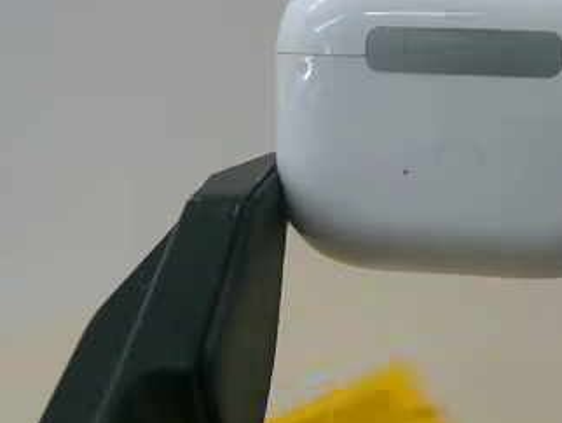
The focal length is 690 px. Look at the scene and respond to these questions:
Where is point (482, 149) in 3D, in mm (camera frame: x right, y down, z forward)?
(25, -8, 83)

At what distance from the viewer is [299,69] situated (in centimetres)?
8.7

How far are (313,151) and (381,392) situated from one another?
17.7cm

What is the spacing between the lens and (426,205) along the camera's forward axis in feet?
0.283

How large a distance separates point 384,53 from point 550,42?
0.066 ft

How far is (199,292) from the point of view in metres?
0.068

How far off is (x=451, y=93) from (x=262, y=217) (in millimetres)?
28

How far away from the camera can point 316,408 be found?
0.249 meters

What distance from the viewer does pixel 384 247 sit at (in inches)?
3.55

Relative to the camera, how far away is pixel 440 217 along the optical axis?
0.086 metres

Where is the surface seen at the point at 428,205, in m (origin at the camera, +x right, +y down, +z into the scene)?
(0.019, -0.001, 0.086)

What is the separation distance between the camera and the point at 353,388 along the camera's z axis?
0.251 m

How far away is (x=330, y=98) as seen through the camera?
0.283 feet

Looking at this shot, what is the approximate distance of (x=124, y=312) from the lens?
0.227 ft

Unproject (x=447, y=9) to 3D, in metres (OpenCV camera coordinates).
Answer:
(0.020, -0.025, 0.081)
